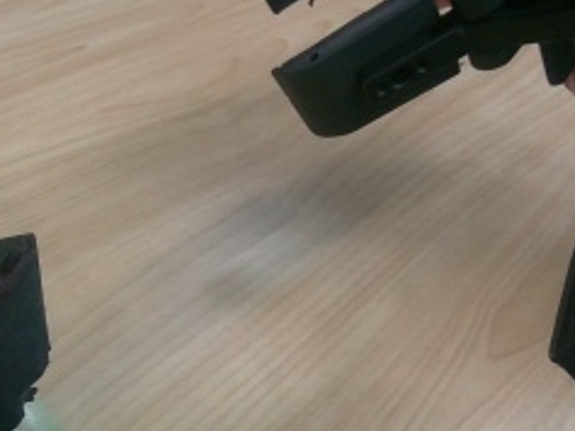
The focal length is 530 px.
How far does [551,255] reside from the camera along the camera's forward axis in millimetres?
282

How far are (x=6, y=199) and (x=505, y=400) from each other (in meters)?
0.234

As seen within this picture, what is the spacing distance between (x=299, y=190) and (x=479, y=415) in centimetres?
13.3

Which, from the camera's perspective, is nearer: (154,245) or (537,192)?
(154,245)

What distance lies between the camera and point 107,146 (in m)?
0.267

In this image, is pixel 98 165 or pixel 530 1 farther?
pixel 98 165

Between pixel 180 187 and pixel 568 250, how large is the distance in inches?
8.10

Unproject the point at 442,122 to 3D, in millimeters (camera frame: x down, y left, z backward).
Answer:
(-58, -97, -341)

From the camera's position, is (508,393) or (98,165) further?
(98,165)

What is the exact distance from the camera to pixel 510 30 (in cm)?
11.8

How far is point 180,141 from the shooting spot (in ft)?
0.922

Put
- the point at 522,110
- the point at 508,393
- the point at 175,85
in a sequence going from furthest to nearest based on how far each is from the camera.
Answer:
the point at 522,110, the point at 175,85, the point at 508,393

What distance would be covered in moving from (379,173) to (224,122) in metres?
0.091

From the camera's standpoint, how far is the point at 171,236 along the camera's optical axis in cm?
23.9

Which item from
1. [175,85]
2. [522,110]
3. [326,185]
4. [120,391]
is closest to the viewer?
[120,391]

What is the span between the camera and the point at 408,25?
4.89 inches

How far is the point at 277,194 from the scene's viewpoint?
0.270m

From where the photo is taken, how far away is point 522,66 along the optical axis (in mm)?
406

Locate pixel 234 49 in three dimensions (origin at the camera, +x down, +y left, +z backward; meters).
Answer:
(-0.108, 0.036, -0.348)

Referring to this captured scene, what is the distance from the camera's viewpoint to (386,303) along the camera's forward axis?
239 mm

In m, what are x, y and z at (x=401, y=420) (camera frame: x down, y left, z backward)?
(0.080, -0.044, -0.204)

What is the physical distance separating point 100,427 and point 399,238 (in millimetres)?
163

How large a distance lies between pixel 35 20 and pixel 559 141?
0.343 meters
